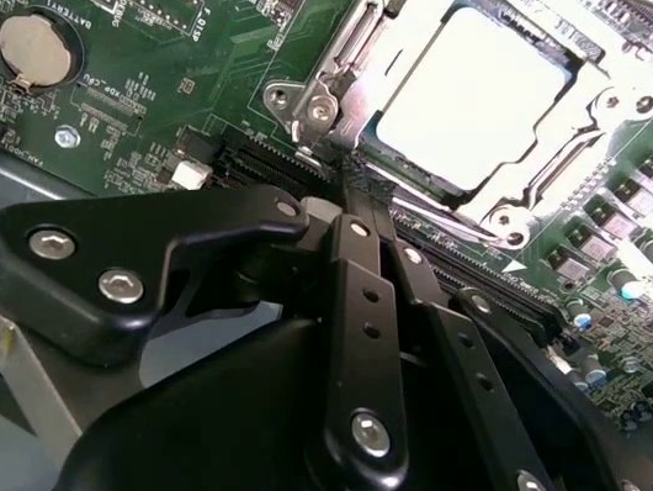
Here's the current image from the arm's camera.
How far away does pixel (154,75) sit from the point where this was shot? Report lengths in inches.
5.6

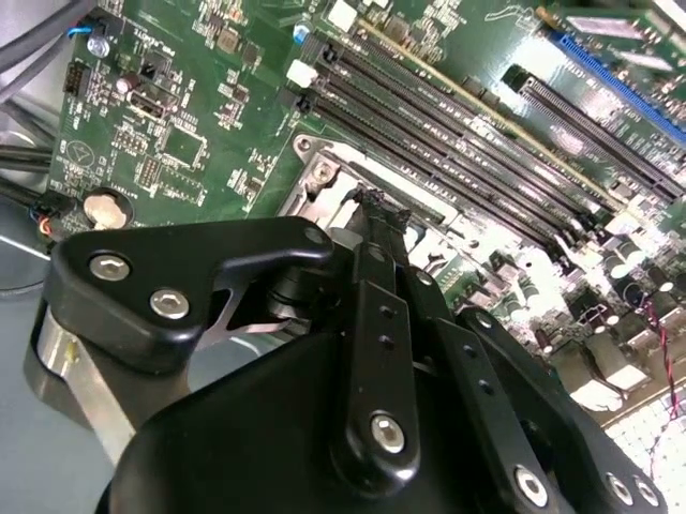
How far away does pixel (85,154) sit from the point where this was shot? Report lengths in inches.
7.5

